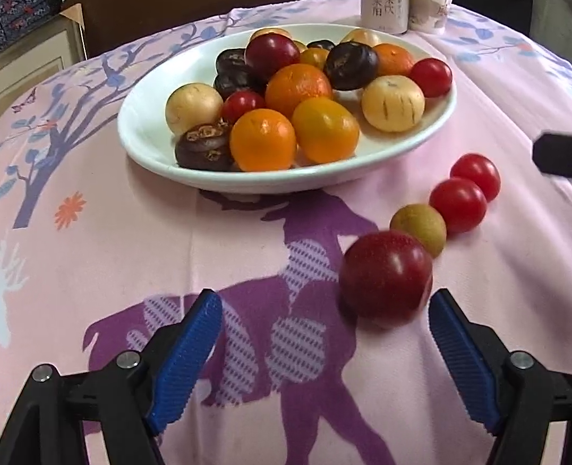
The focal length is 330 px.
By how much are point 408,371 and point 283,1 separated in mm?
1163

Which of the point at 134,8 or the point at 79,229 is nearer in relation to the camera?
the point at 79,229

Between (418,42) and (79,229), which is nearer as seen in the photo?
(79,229)

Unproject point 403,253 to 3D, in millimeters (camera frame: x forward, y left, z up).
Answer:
(116, -44, -8)

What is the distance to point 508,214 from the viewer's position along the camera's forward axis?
0.158 metres

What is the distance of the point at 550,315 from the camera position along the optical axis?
11.7cm

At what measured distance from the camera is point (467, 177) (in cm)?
15.6

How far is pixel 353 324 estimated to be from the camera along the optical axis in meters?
0.136

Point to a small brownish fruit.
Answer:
[418, 228]

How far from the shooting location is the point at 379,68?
20.0cm

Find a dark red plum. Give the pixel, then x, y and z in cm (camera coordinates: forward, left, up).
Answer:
(385,277), at (11.5, -3.6, -1.7)

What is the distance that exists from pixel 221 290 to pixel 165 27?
109.2 centimetres

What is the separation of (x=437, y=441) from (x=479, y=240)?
0.105 metres

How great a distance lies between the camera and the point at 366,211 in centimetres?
17.4

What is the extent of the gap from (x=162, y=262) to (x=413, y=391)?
0.136 meters

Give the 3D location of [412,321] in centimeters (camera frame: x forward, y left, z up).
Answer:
(12.4, -5.1, -3.7)

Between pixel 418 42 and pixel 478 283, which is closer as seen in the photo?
pixel 478 283

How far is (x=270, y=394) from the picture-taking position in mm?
121

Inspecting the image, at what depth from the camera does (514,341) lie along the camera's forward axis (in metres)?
0.115
